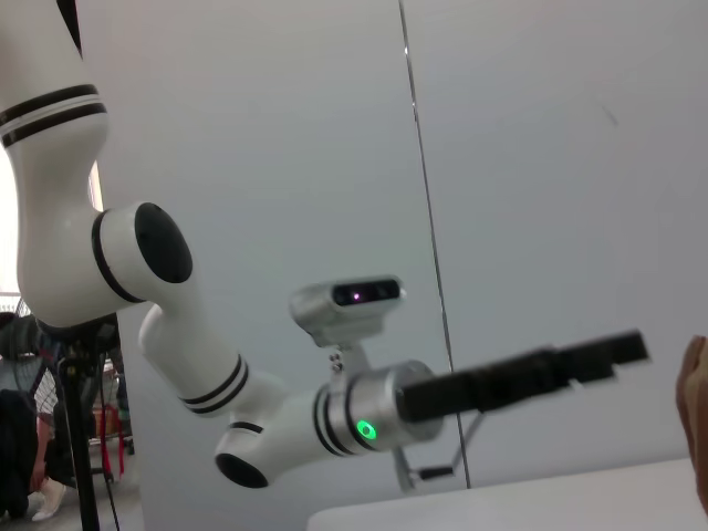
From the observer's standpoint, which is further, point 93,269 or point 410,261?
point 410,261

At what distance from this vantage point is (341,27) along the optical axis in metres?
0.822

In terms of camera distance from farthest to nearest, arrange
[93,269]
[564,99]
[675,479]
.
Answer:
[564,99] > [675,479] > [93,269]

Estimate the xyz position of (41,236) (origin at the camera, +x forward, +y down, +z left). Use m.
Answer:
(0.424, -0.019, 0.201)

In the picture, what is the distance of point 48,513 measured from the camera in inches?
105.00

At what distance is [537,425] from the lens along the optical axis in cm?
81.7

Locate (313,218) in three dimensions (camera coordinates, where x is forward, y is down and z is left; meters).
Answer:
(0.814, -0.059, 0.058)

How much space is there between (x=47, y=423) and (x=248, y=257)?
2190 mm

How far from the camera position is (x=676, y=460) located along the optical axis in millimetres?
814

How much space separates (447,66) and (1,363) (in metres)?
2.322

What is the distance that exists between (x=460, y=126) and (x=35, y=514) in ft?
8.458

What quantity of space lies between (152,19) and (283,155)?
224mm

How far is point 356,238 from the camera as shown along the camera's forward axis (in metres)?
0.816

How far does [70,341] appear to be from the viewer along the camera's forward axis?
4.510 ft

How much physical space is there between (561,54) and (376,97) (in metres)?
0.238

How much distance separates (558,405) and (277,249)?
1.282 ft

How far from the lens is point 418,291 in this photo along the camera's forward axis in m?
0.817

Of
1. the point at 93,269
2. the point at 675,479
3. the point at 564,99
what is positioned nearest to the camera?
the point at 93,269

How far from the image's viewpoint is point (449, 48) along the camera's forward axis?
831 millimetres

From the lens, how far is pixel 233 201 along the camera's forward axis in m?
0.810

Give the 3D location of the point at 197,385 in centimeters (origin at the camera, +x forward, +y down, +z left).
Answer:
(49.2, 8.7, 12.0)
